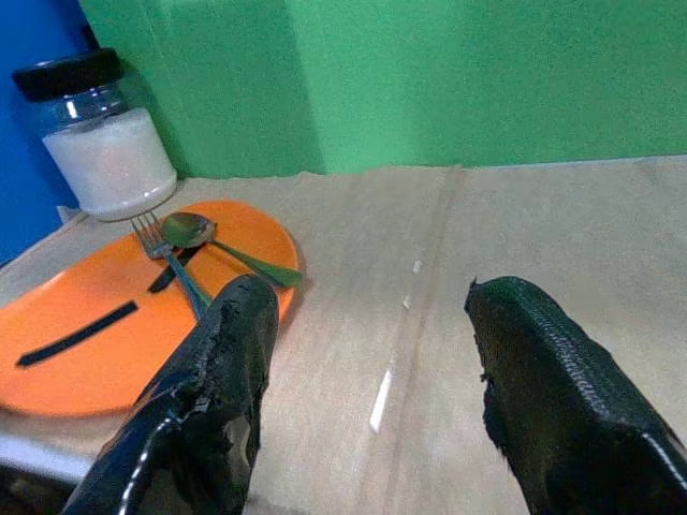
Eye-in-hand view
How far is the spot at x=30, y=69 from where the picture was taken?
15.9 in

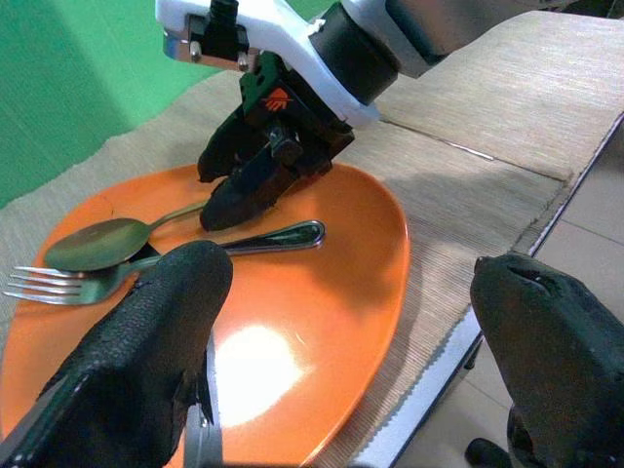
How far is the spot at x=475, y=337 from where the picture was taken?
7.7 in

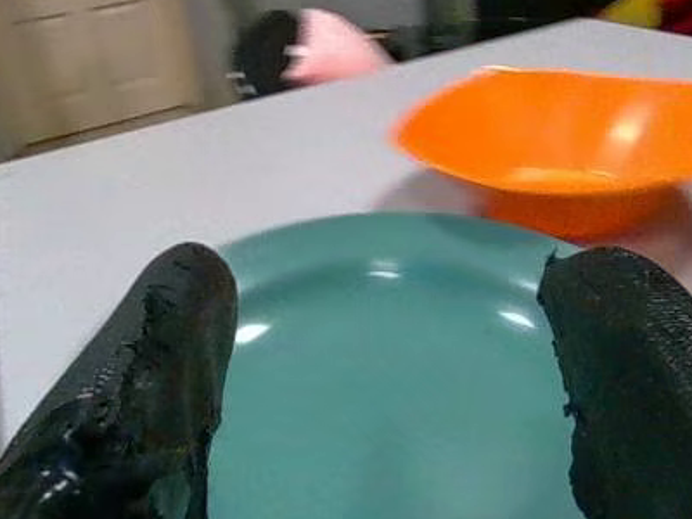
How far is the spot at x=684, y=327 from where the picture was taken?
2.9 in

